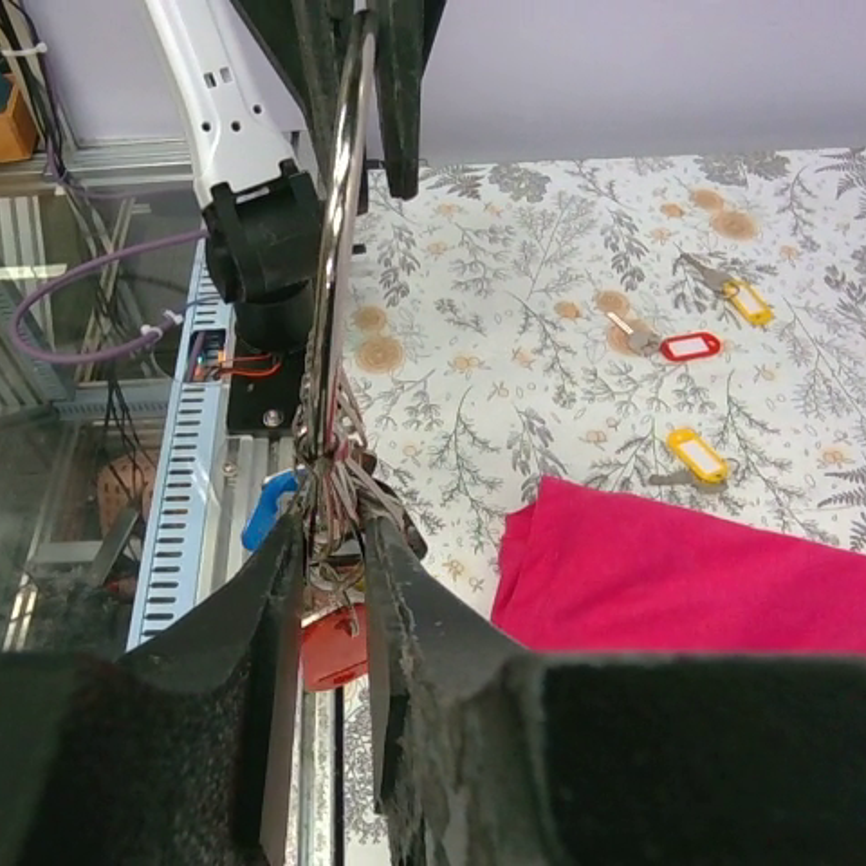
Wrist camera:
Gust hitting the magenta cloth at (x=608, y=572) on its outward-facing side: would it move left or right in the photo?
Left
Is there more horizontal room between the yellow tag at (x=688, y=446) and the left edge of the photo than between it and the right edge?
Yes
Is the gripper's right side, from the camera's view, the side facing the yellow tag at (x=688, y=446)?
Yes
